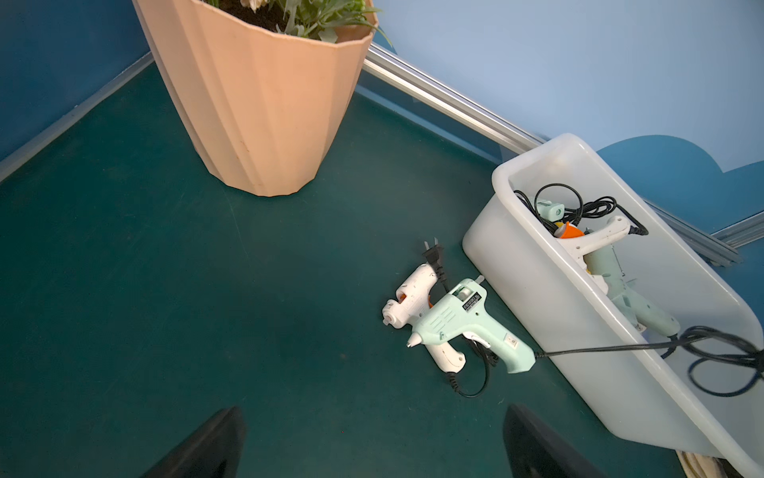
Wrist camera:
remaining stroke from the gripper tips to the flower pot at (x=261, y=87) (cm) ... 16.4
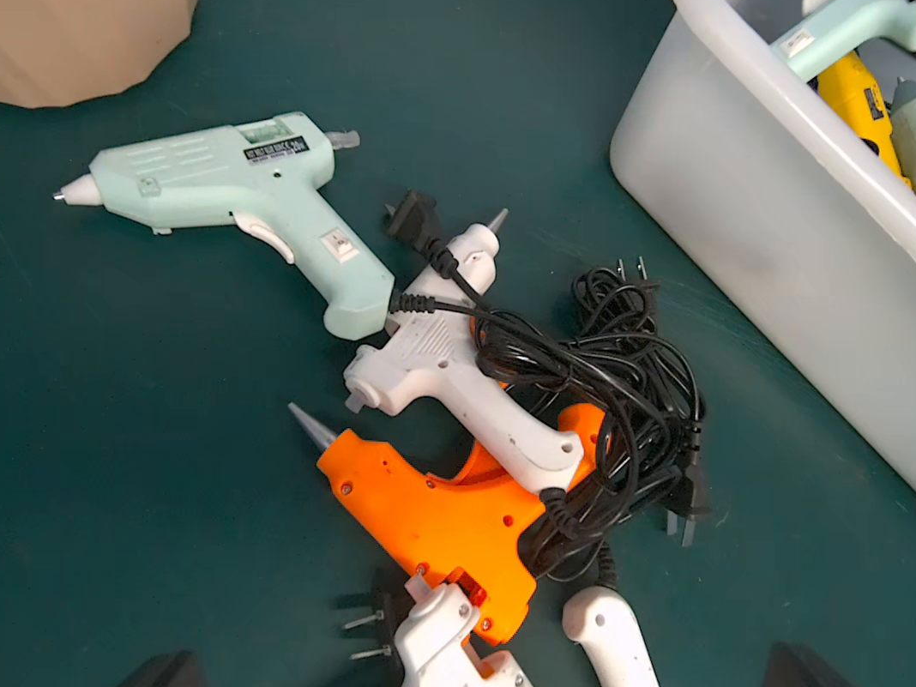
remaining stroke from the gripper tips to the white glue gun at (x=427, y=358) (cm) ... 14.7
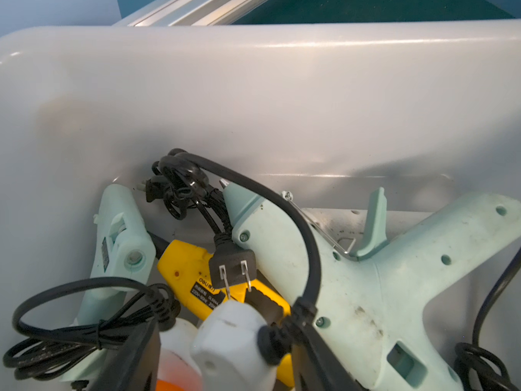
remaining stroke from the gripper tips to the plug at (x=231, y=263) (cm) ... 4.8
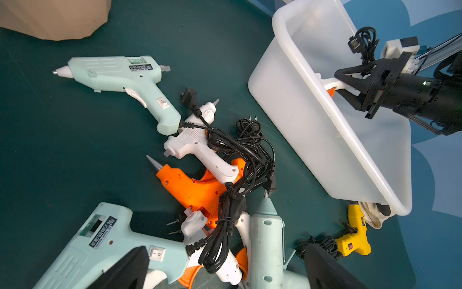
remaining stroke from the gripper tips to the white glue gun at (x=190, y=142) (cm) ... 13.4
